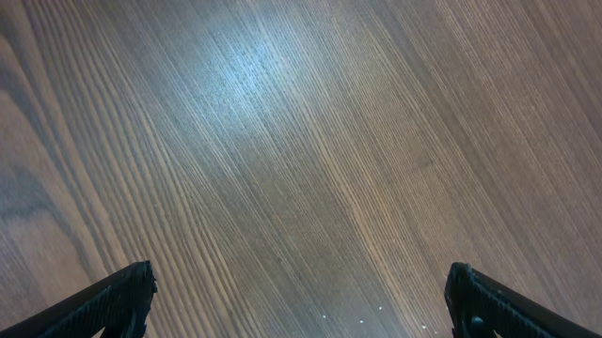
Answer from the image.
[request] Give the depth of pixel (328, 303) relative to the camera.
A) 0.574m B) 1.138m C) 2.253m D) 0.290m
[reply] D
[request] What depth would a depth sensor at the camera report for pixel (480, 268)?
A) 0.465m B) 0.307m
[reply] B
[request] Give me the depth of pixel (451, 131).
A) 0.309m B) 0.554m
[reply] A
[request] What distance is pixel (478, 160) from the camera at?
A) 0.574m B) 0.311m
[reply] B
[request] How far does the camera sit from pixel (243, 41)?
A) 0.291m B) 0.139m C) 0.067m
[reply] A
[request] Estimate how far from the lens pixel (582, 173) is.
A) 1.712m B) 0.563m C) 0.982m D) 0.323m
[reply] D
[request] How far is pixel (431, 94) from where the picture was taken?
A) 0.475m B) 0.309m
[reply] B
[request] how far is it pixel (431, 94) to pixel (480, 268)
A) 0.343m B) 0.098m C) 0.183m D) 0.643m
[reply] C
